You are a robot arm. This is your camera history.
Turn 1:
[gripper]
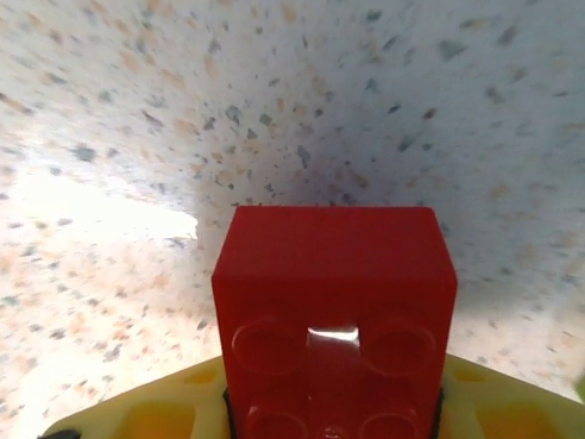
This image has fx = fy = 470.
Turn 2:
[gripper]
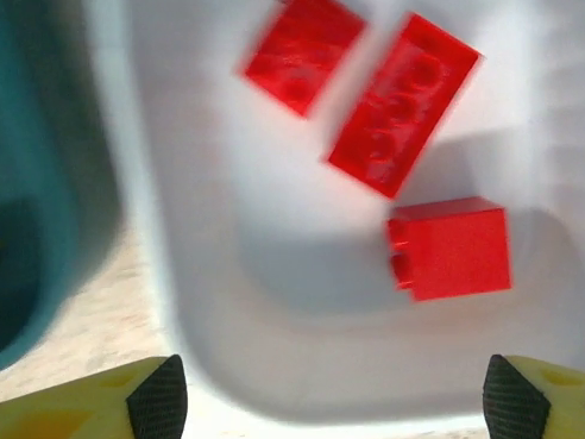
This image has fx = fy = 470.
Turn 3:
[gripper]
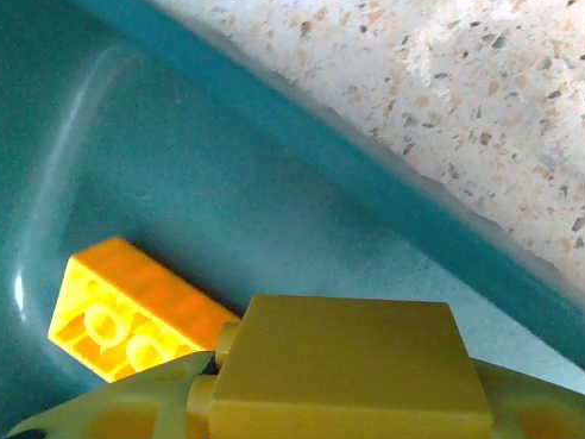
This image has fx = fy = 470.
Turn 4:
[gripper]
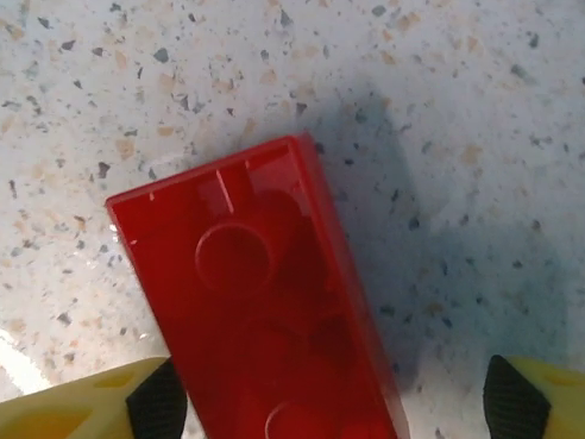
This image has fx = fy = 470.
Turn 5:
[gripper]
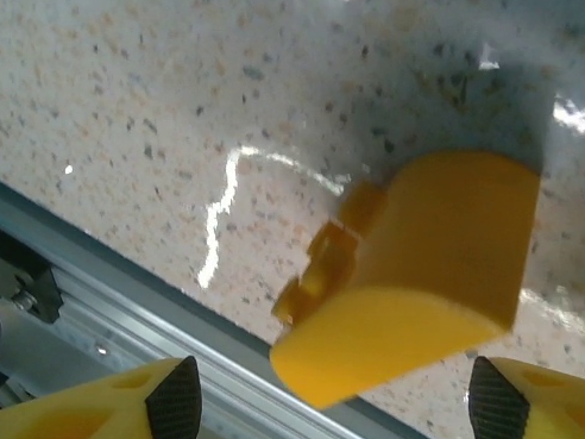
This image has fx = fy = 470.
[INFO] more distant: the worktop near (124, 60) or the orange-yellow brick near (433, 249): The worktop.
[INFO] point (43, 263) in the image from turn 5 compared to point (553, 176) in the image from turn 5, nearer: Point (553, 176) in the image from turn 5.
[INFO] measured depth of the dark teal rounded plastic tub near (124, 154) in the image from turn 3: 0.146 m.
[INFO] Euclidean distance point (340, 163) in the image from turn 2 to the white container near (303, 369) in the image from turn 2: 0.081 m.
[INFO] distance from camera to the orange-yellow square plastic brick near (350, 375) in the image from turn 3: 0.068 m.
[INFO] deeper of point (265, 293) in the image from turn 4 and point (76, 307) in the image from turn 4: Point (76, 307) in the image from turn 4.
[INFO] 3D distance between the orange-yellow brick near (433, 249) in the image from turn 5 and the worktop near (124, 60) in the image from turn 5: 0.079 m.
